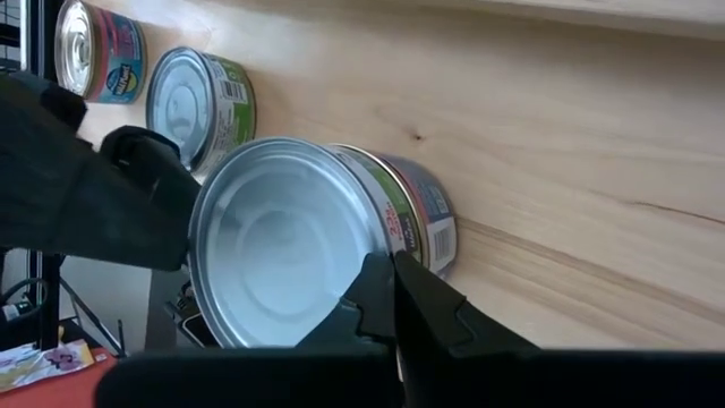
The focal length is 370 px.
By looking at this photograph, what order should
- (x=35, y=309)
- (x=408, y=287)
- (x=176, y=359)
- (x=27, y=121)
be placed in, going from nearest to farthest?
(x=176, y=359) → (x=408, y=287) → (x=27, y=121) → (x=35, y=309)

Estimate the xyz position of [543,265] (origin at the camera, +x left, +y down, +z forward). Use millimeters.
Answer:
(-75, 25, 150)

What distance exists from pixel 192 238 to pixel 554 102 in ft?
0.49

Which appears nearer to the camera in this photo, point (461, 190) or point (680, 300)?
point (680, 300)

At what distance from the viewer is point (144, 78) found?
33.1 cm

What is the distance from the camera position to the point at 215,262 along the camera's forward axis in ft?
0.46

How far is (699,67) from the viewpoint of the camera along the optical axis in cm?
11.7

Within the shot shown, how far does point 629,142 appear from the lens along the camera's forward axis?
0.13 meters

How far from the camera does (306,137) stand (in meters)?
0.22

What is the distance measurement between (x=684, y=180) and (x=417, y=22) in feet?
0.40

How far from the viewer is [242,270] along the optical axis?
0.448 ft

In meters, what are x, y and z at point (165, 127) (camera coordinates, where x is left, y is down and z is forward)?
(0.133, -0.053, 0.253)

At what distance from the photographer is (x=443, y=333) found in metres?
0.06

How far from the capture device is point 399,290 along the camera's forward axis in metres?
0.08

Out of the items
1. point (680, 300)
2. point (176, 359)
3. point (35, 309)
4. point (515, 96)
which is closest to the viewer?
point (176, 359)

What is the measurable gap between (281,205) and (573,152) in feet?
0.36

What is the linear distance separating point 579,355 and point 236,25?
0.901ft

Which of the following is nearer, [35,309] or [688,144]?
[688,144]

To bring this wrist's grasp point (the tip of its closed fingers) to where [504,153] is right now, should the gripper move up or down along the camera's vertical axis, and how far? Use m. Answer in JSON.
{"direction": "up", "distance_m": 0.040}

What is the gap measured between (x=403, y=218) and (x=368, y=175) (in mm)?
19

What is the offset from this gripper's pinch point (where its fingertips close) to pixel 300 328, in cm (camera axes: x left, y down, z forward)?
(3.0, 2.3, 1.5)

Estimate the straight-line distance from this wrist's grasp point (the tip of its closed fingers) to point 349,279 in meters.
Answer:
0.01

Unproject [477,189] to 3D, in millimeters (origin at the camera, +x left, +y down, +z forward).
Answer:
(-53, -6, 164)

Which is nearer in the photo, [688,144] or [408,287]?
[408,287]

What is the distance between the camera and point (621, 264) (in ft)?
0.44

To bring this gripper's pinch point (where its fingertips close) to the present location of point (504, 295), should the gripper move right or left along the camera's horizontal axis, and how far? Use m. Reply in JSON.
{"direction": "right", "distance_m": 0.053}

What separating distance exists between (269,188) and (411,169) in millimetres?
66
